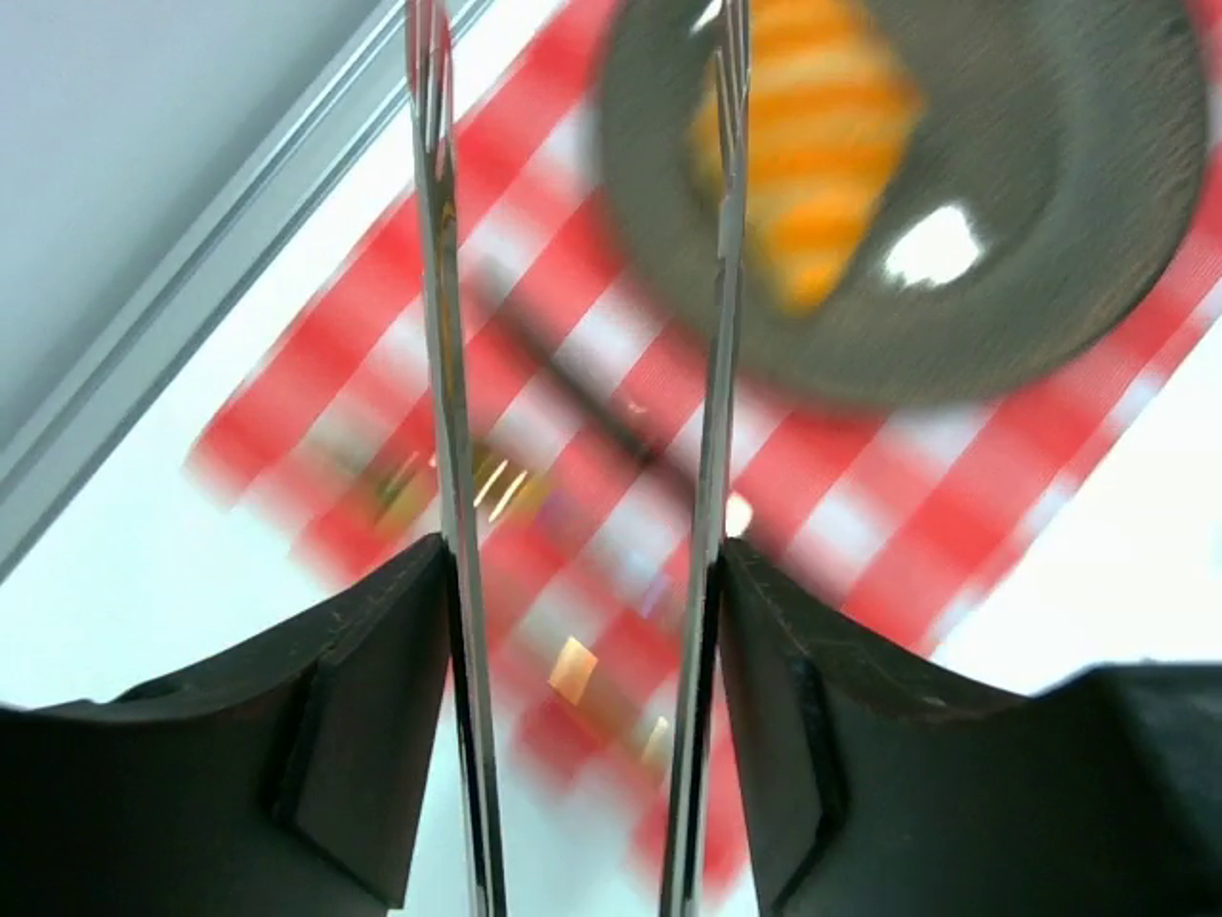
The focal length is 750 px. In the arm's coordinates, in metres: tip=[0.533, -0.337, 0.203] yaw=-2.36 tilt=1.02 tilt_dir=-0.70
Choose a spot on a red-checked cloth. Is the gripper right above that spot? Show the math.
Red-checked cloth: at (898, 514)
Where the gripper would land: (660, 561)
Gap right in the image ≈ 0.098 m
Gap up in the image ≈ 0.018 m
Image right, in the arm's axes = (cos(yaw), sin(yaw)) = (cos(-2.36), sin(-2.36)) = (-0.710, -0.704)
Image up, in the arm's axes = (-sin(yaw), cos(yaw)) = (0.704, -0.710)
Move = gap right · image right + gap up · image up = 0.098 · (-0.710, -0.704) + 0.018 · (0.704, -0.710) = (-0.057, -0.082) m
Target = tip + move = (0.533, -0.337) + (-0.057, -0.082) = (0.476, -0.419) m
Distance to move = √((-0.057)² + (-0.082)²) = 0.100 m
Lined up (within 0.02 m)? 0.100 ≥ 0.02, so no
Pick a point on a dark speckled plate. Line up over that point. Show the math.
Dark speckled plate: at (1041, 199)
Where the gripper would land: (660, 561)
Gap right in the image ≈ 0.161 m
Gap up in the image ≈ 0.145 m
Image right, in the arm's axes = (cos(yaw), sin(yaw)) = (cos(-2.36), sin(-2.36)) = (-0.710, -0.704)
Image up, in the arm's axes = (-sin(yaw), cos(yaw)) = (0.704, -0.710)
Move = gap right · image right + gap up · image up = 0.161 · (-0.710, -0.704) + 0.145 · (0.704, -0.710) = (-0.012, -0.216) m
Target = tip + move = (0.533, -0.337) + (-0.012, -0.216) = (0.521, -0.553) m
Distance to move = √((-0.012)² + (-0.216)²) = 0.216 m
Already lined up (within 0.02 m)? 0.216 ≥ 0.02, so no
